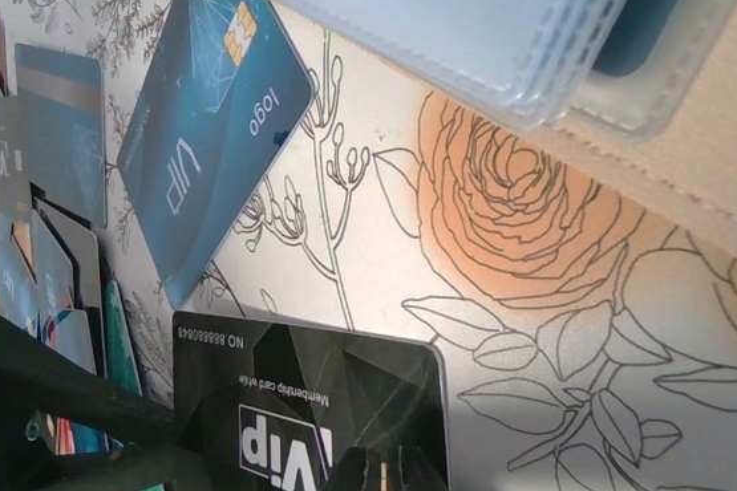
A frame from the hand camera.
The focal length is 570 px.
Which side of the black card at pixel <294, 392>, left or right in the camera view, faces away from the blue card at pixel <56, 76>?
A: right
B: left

A

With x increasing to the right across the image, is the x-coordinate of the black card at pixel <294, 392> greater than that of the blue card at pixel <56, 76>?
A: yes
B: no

A

